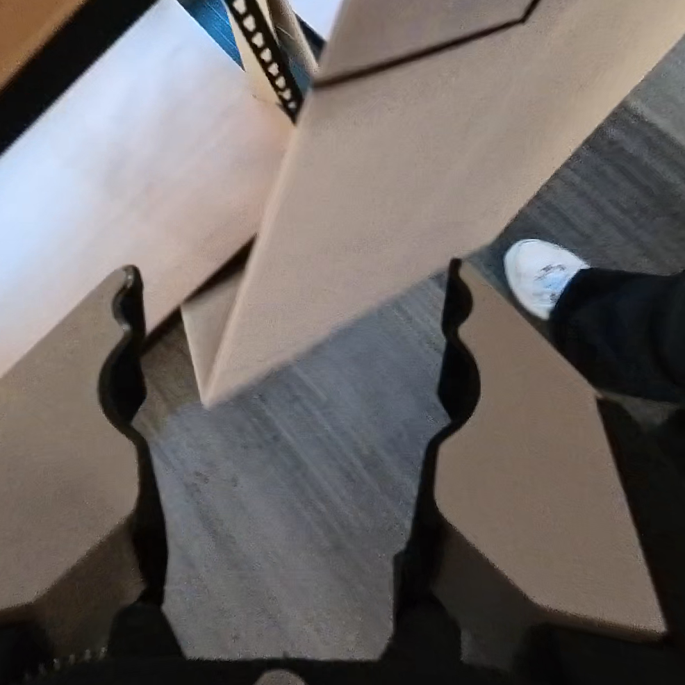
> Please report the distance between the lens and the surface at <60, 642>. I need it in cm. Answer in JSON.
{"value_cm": 6.4}
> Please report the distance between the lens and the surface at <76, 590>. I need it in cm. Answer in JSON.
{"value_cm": 6.4}
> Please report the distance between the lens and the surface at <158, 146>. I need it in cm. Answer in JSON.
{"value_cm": 108.2}
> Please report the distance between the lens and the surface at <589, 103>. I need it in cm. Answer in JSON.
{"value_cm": 32.8}
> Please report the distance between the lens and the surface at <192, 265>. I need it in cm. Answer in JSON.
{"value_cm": 103.8}
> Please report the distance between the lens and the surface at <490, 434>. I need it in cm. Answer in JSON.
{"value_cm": 8.6}
